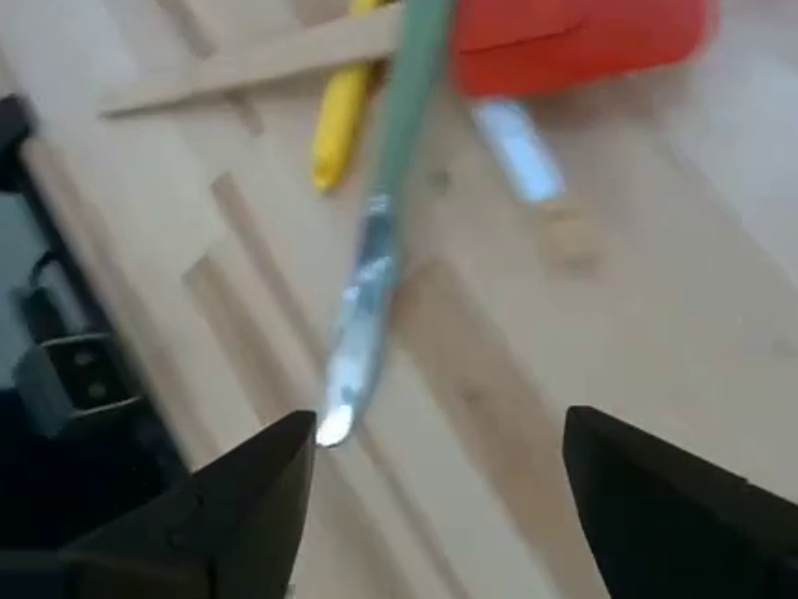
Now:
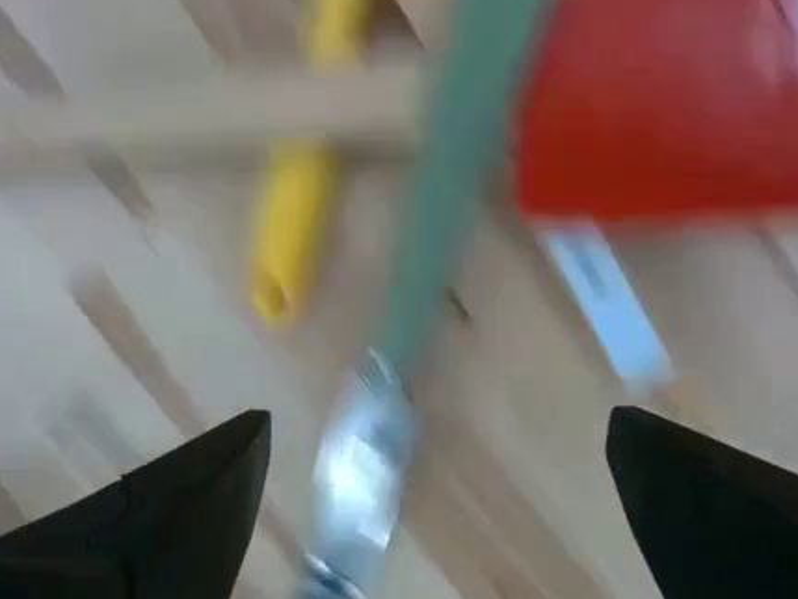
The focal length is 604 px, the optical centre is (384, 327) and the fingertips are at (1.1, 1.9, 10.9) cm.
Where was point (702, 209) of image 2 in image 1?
[578, 75]
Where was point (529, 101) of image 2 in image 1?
[456, 6]
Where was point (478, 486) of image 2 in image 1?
[450, 307]
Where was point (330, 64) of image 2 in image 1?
[359, 15]
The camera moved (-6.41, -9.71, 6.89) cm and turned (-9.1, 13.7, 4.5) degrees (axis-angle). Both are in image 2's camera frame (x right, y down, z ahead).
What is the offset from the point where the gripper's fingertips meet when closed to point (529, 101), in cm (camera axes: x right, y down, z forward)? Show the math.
In image 1: (456, 6)
Lens distortion: small
Without the rotation = (456, 6) rotated by (9.1, -13.7, -4.5) degrees = (278, -131)
Disparity in x = 278 − 529 = -251 px
Pixels from centre = 278 − 384 = -106 px
Depth = (focal length × move right − pixels from centre × move ahead) / disparity = (604 × (-6.41) − (-106) × 6.89) / (-251) = (-3871.64 − (-730.34)) / (-251) = -3141.3 / (-251) = 12.5 cm
Right of the camera = (x − centre x) × depth / focal length = (529 − 384) × 12.5 / 604 = 3.0 cm
Down from the camera = (y − centre y) × depth / focal length = (101 − 327) × 12.5 / 604 = -4.7 cm
Offset = (right, down, depth) − fingertips = (3.0, -4.7, 12.5) − (1.1, 1.9, 10.9) = (1.9, -6.6, 1.6) cm
Between the fingers? no
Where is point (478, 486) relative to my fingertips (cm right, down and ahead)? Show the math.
In image 1: (450, 307)
Lens distortion: small
Without the rotation = (450, 307) rotated by (9.1, -13.7, -4.5) degrees = (299, 210)
Disparity in y = 210 − 486 = -276 px
Pixels from centre = 210 − 327 = -117 px
Depth = (focal length × move down − pixels from centre × move ahead) / disparity = (604 × (-9.71) − (-117) × 6.89) / (-276) = (-5864.84 − (-806.13)) / (-276) = -5058.71 / (-276) = 18.3 cm
Right of the camera = (x − centre x) × depth / focal length = (478 − 384) × 18.3 / 604 = 2.8 cm
Down from the camera = (y − centre y) × depth / focal length = (486 − 327) × 18.3 / 604 = 4.8 cm
Offset = (right, down, depth) − fingertips = (2.8, 4.8, 18.3) − (1.1, 1.9, 10.9) = (1.7, 2.9, 7.4) cm
Between the fingers? no
